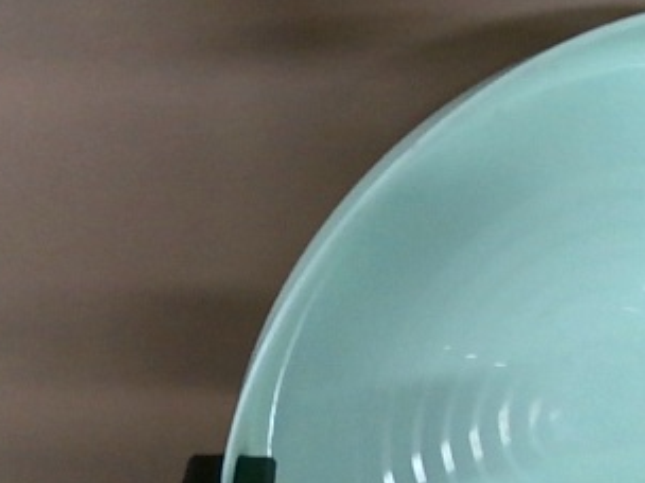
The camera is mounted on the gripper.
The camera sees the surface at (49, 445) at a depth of 9.2 in.
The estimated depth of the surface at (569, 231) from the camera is 6.6 in.
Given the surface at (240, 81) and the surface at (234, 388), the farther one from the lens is the surface at (234, 388).
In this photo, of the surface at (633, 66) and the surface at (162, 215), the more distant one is the surface at (162, 215).
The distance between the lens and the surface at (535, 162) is 6.2 in.
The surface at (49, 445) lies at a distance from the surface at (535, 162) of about 6.2 in.
